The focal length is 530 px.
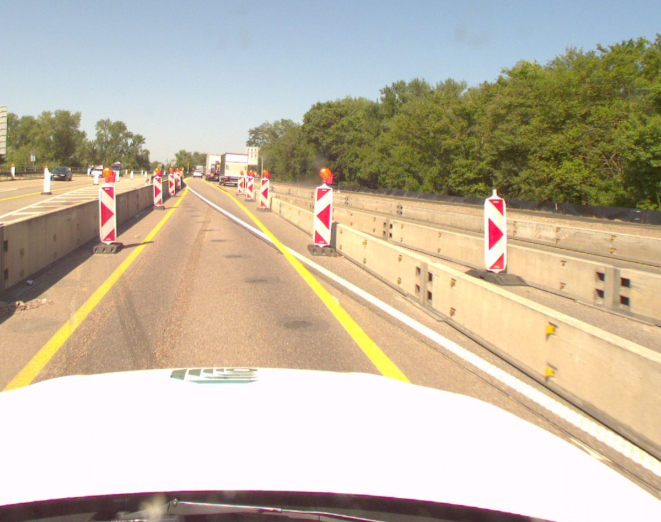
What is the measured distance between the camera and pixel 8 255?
233 inches

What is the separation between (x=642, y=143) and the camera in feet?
77.9

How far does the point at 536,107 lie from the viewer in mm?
31724

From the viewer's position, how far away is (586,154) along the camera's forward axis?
101 ft

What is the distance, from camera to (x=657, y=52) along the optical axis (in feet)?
100

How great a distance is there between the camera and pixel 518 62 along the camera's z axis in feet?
120

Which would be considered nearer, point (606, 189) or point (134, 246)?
point (134, 246)

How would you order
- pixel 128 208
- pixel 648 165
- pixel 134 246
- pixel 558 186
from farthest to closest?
pixel 558 186 > pixel 648 165 > pixel 128 208 > pixel 134 246

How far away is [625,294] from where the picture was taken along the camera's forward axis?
7034 mm

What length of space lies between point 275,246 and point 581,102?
24215 mm

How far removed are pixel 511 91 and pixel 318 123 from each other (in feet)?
109

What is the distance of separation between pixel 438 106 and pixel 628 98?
11021 mm

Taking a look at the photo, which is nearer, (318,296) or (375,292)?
(318,296)

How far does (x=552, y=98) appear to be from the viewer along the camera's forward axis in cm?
2952

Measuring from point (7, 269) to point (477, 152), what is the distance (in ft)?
112

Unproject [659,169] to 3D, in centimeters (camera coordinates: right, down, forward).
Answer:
(1266, -385, 2468)

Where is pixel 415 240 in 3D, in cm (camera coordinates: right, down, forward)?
(157, -45, 1152)

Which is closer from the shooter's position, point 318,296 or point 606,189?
point 318,296

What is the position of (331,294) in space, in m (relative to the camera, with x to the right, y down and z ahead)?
(-0.06, 0.37, 6.69)

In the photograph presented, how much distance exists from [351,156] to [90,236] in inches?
1808

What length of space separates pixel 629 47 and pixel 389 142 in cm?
2054

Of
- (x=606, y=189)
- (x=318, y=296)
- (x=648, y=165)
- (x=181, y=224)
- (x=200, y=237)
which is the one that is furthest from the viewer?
(x=606, y=189)

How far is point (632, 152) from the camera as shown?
2401cm
